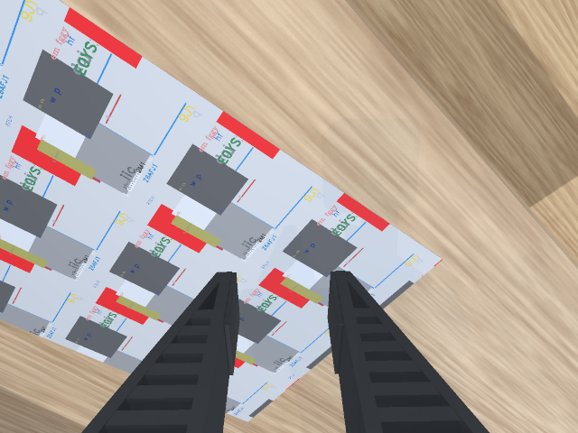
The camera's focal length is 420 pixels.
- Which is the more distant of the surface at 29,32 and the surface at 554,315?
- the surface at 554,315
- Compare the depth of the surface at 526,168 and the surface at 449,169. Which is farther?
- the surface at 526,168
- Looking at this photo, what's the depth of the surface at 278,276? No need to be exact.
- 257 mm
